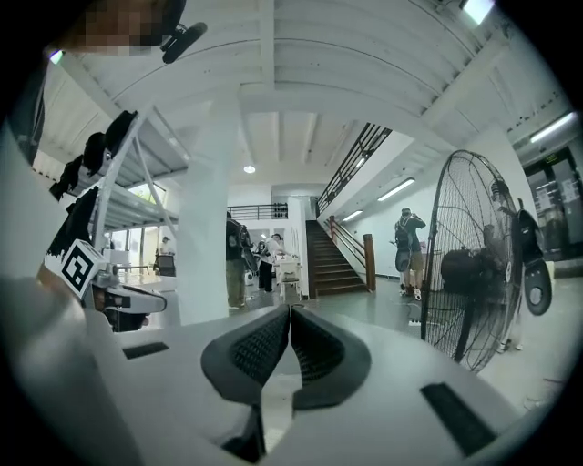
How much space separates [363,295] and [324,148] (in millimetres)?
6652

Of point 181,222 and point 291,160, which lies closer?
point 181,222

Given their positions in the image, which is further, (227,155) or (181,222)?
(227,155)

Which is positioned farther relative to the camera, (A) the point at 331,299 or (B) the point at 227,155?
(A) the point at 331,299

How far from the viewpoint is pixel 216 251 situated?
767 millimetres

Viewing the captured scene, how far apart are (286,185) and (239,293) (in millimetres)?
6303

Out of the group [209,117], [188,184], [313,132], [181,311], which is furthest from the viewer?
[313,132]

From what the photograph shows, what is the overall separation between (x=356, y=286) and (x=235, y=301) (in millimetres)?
2533

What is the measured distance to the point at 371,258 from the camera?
275.9cm

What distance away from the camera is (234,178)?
21.443ft

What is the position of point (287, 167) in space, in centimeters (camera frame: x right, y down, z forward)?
(-23.0, -371.6, 703.4)

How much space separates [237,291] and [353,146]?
14.462 ft

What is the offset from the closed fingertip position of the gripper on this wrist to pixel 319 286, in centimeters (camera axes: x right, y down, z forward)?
(62.4, 111.1, 276.4)

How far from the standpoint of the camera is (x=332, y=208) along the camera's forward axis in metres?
4.804

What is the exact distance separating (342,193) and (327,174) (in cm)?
396.7

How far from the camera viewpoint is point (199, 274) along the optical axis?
64.1cm

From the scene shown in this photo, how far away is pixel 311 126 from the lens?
15.345 feet

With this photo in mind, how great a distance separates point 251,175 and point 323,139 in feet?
13.186

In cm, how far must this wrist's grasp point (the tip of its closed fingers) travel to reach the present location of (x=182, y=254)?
80.5

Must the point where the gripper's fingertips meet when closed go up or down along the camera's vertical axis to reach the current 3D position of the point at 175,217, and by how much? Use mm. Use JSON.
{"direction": "up", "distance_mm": 165}

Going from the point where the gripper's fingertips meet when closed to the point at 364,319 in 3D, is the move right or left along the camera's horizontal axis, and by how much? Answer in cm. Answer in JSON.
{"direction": "right", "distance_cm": 94.8}

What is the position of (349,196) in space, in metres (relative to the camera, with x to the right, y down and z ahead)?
(1.618, -1.064, 3.550)

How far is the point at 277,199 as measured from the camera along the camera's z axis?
7.395m

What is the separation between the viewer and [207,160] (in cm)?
74.1

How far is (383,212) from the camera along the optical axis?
12.489ft

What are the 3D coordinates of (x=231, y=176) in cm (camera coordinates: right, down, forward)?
(-316.4, -307.7, 652.1)

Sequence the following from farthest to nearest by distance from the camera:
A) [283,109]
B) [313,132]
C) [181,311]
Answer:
[313,132]
[283,109]
[181,311]
